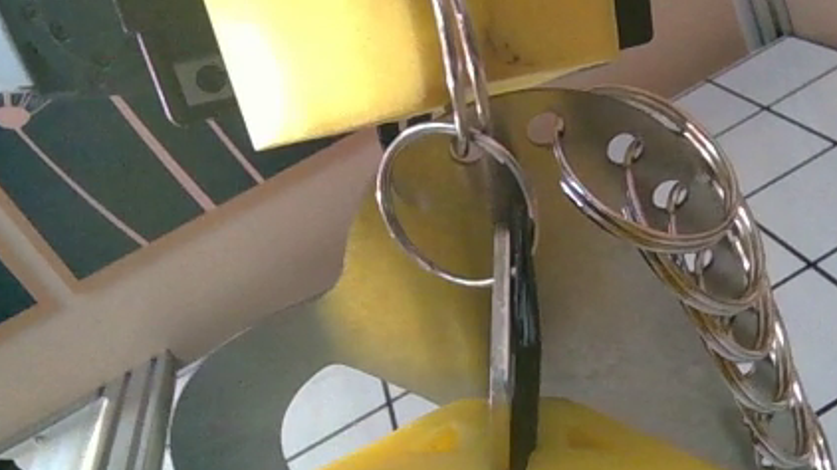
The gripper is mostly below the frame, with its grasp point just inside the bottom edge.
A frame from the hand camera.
sideways + vertical offset from gripper axis to the slim dark key seen at (x=512, y=310)
1. left: 0.0 inches / up: 0.9 inches
2. left: 0.0 inches / down: 0.9 inches
1
Where along the depth axis is the slim dark key seen at (x=512, y=310), counting from the camera?
1. 3.2 inches
2. 5.7 inches
1
